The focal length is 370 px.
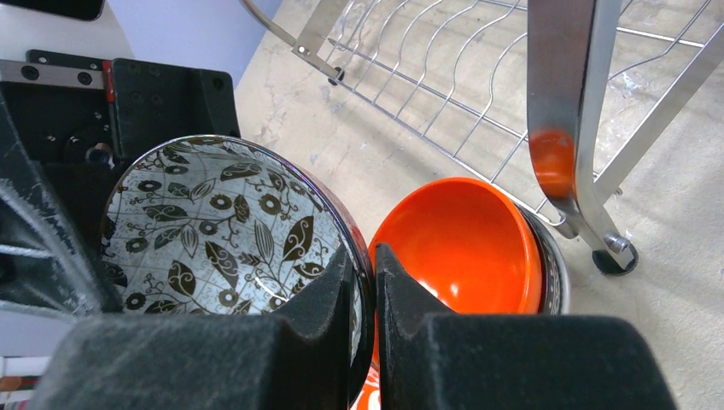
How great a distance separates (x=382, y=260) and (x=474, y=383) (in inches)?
3.45

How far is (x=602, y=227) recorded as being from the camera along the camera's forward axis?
6.23 inches

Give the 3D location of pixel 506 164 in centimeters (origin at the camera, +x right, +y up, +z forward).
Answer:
(11.0, 3.7, 29.5)

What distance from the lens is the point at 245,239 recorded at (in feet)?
0.547

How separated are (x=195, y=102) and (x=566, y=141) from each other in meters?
0.192

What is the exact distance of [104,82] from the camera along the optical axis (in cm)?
18.3

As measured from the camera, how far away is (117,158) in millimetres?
190

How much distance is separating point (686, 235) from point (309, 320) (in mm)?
237

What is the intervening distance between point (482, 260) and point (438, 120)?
0.180 metres

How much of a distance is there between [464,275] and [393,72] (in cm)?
27.3

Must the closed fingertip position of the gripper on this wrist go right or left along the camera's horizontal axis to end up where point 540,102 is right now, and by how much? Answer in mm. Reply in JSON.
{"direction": "right", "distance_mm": 53}

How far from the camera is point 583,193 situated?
0.130 metres

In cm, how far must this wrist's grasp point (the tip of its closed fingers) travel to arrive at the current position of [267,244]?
4.7

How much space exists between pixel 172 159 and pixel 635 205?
0.845 ft

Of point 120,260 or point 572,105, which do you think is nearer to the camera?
point 572,105

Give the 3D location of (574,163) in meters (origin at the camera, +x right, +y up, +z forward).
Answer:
(0.065, 0.015, 0.117)

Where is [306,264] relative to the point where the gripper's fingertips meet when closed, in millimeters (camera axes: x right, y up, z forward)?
(-26, -8, 13)

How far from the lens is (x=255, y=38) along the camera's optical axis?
2.334ft

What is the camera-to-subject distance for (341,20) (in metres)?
0.517

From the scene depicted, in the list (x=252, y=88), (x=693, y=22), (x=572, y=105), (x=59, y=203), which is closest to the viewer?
(x=572, y=105)

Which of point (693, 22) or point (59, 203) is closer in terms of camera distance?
point (59, 203)

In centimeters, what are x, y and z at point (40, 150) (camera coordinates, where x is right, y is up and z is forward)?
(-15.1, 2.8, 16.8)

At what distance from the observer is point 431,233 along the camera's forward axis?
0.235 m

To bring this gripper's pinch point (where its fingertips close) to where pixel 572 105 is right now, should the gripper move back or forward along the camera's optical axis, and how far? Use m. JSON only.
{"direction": "back", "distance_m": 0.048}

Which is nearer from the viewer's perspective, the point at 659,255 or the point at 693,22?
the point at 659,255

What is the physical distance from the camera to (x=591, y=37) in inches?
3.43

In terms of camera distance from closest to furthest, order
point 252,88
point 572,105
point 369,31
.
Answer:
point 572,105 → point 369,31 → point 252,88
